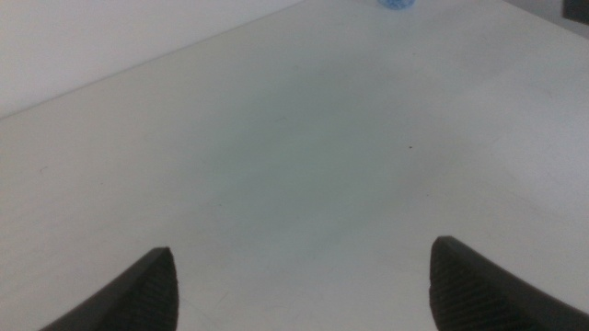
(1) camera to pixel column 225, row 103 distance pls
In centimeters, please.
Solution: 55.4 centimeters.
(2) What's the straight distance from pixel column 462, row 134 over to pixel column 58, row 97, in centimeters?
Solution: 53.3 centimeters.
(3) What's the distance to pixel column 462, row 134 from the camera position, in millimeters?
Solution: 494 millimeters.
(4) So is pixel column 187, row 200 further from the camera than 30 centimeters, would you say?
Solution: Yes.
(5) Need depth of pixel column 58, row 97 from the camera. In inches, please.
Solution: 22.7 inches.
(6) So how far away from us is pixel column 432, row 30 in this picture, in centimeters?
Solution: 64.3 centimeters.
